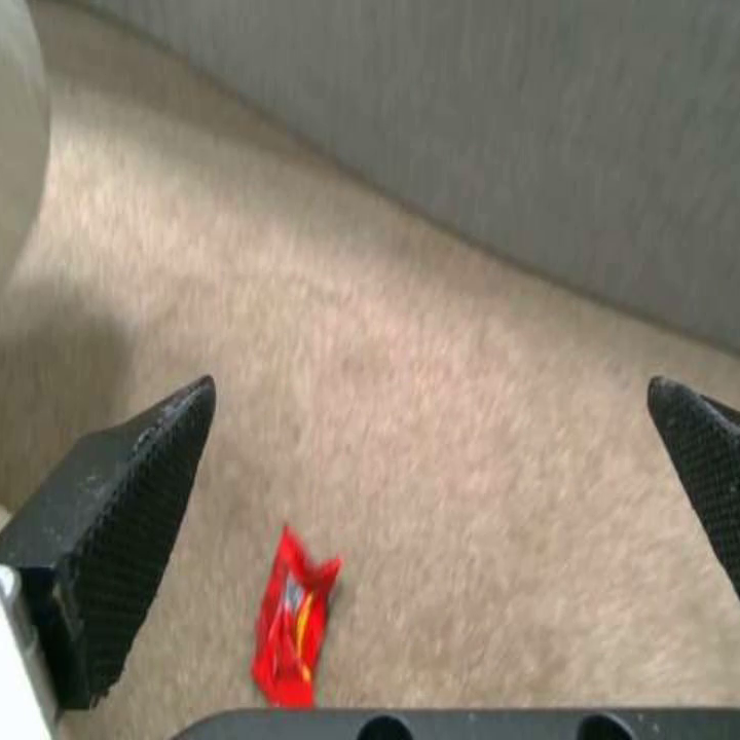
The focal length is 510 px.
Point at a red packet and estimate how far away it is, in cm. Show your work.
Position in the image: (291, 623)
Opposite edges: (260, 611), (325, 624)
Apparent span = √((325 − 260)² + (624 − 611)²) = 66 px
True span ≈ 3.8 cm
Depth = focal length × true span ÷ apparent span = 510 × 3.8 ÷ 66 = 29.4 cm
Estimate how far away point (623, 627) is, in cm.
29.8
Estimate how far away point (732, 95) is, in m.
0.27
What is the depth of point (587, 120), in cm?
31.5
